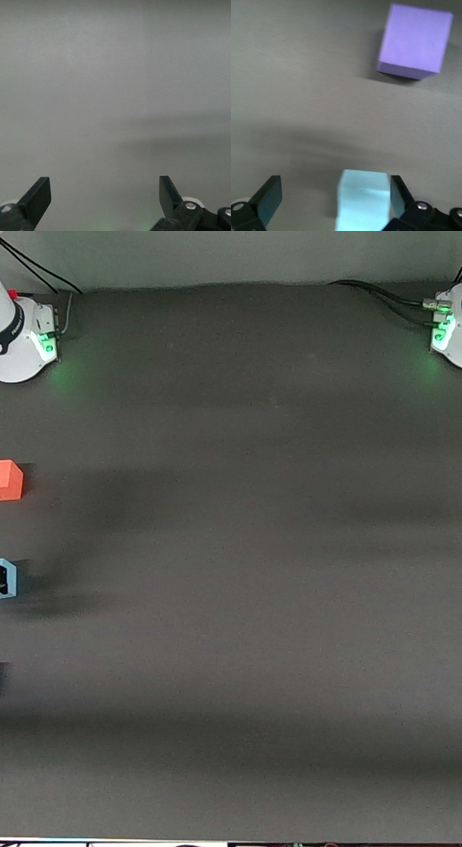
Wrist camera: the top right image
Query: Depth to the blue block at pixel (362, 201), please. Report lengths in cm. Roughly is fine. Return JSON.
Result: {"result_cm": 20}
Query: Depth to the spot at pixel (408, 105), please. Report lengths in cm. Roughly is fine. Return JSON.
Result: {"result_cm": 25}
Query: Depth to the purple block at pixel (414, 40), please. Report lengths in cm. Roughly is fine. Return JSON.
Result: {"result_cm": 20}
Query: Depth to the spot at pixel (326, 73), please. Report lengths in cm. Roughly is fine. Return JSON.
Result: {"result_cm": 26}
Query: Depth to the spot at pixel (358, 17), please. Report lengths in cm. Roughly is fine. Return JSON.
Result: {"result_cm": 25}
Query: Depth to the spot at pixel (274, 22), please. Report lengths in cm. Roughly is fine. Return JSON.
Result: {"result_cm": 26}
